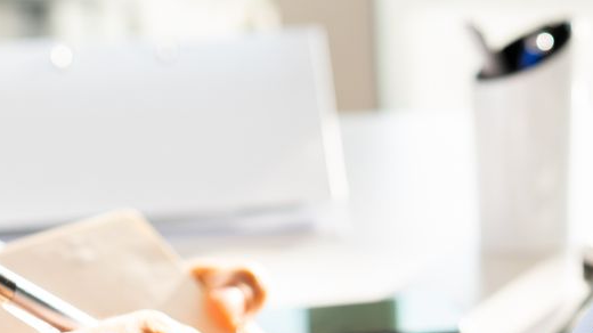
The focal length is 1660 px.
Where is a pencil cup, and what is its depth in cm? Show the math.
Pixel: (526, 146)
Opposite edges: (517, 256), (533, 32)
Apparent size = sqrt((533 - 517)^2 + (256 - 32)^2) = 225 px
Actual size ≈ 11.3 cm
Depth = focal length * actual size / apparent size = 1660 * 11.3 / 225 = 83.4 cm
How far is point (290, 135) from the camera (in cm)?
91.1
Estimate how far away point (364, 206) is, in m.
0.939
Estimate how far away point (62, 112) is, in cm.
89.7
